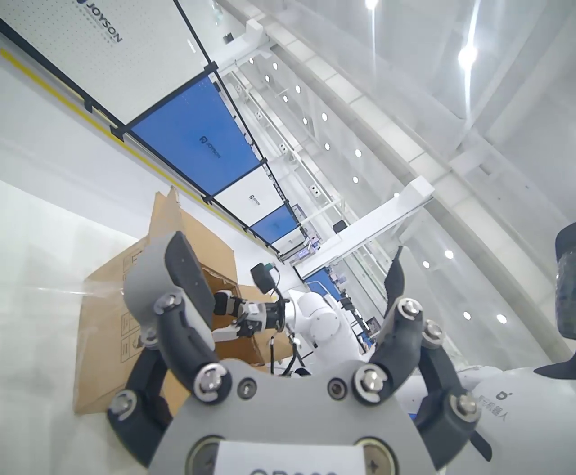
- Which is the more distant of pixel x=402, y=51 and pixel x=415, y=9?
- The more distant is pixel x=402, y=51.
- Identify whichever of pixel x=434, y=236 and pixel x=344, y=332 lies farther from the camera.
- The farther one is pixel x=434, y=236.
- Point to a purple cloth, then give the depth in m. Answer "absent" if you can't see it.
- absent
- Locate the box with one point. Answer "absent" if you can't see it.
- x=103, y=324
